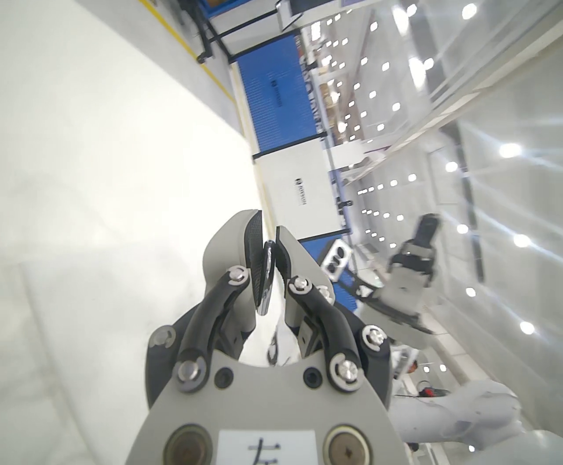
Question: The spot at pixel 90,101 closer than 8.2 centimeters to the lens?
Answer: No.

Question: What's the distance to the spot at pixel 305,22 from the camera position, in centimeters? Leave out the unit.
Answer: 254.7

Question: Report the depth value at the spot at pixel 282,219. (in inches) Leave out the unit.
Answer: 130.6

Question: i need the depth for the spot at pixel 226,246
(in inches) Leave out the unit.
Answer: 4.2

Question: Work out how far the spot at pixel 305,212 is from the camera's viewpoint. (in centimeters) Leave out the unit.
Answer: 319.0

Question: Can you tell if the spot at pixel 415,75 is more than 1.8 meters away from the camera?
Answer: Yes.

